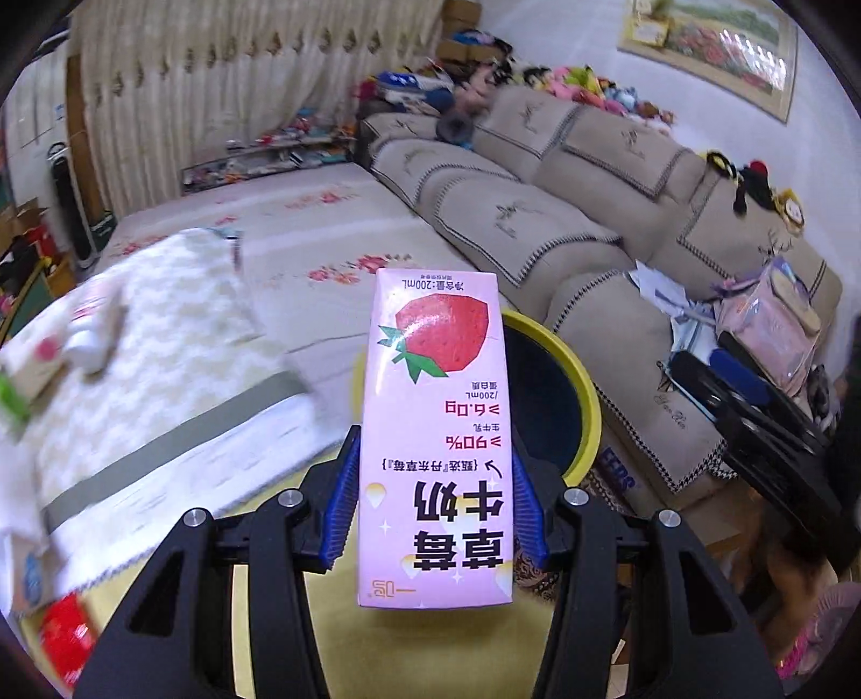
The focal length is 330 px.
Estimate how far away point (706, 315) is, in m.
0.71
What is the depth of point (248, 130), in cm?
184.8
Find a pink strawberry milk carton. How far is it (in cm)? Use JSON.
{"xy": [435, 469], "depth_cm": 9.4}
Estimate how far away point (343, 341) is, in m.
0.94
